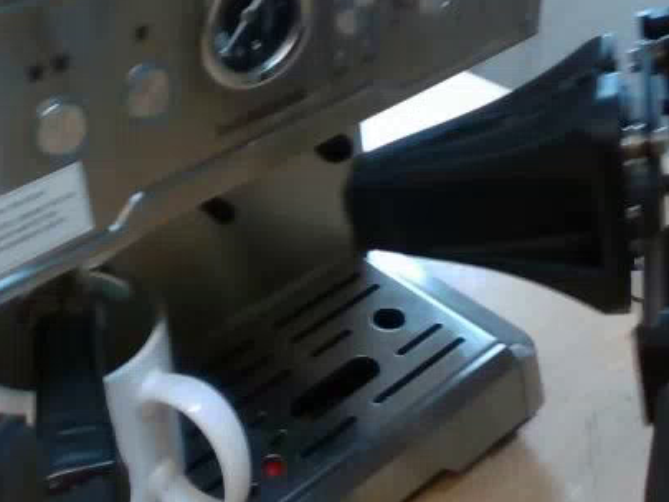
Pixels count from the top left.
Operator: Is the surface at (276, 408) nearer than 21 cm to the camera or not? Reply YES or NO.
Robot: NO
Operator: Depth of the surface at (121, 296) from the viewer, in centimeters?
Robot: The surface at (121, 296) sits about 40.2 cm away.
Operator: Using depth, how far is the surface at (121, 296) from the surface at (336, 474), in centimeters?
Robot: I get 13.3 cm.
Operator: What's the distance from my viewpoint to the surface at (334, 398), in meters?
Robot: Depth: 0.494 m.
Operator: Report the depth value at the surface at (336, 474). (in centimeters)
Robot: It's 45.7 cm away.
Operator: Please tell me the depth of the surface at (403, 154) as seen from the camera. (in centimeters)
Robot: Around 25.1 cm.
